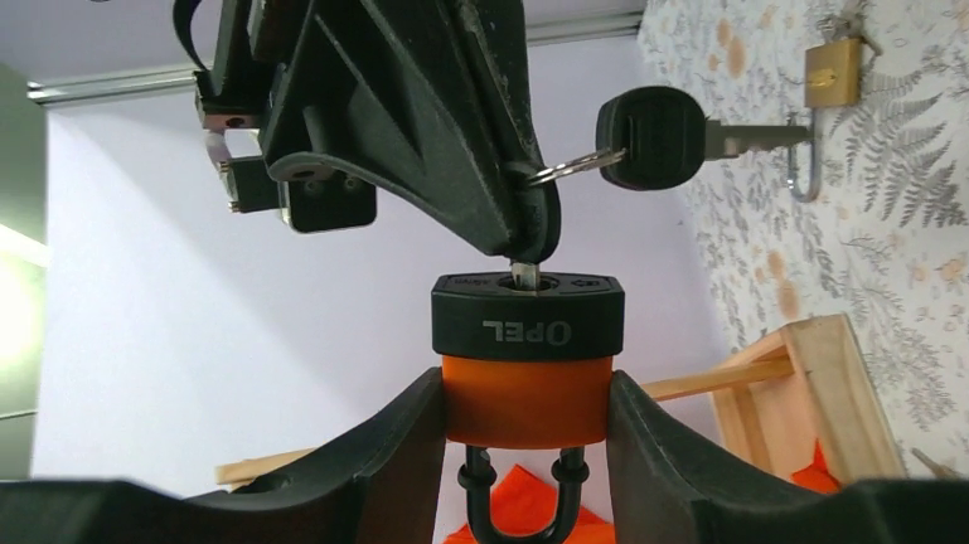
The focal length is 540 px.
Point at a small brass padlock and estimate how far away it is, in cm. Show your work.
Location: (833, 59)
Endpoints: (833, 42), (833, 106)
Size in pixels = 106 − 42 = 64 px
Actual size ≈ 4.7 cm
Depth = focal length × actual size ÷ size in pixels = 540 × 4.7 ÷ 64 = 39.7 cm
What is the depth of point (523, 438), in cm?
13.0
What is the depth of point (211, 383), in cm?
72.6
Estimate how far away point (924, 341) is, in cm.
38.0
